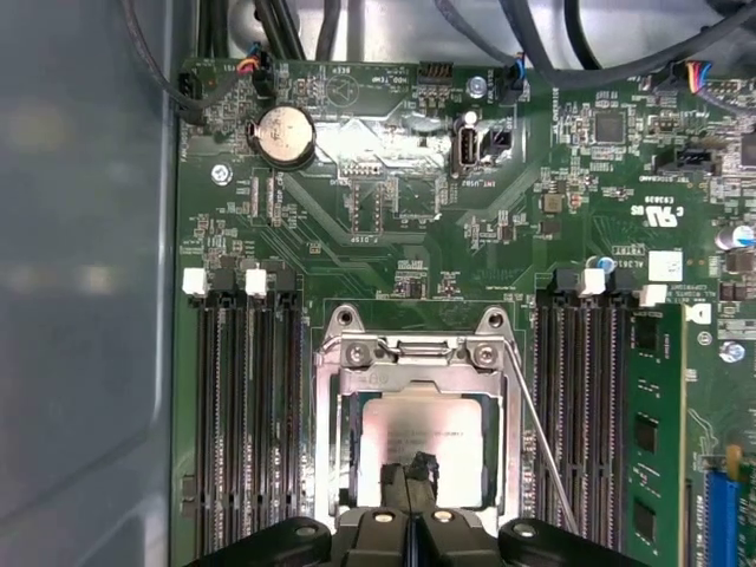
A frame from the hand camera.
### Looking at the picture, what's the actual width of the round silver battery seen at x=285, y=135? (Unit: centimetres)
About 2.4cm

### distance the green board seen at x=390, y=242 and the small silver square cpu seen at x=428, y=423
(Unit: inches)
About 2.6in

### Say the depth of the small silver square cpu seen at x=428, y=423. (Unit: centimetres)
About 16.7cm

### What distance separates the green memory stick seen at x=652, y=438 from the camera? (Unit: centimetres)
About 15.6cm

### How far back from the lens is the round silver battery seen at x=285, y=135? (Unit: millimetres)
About 168mm

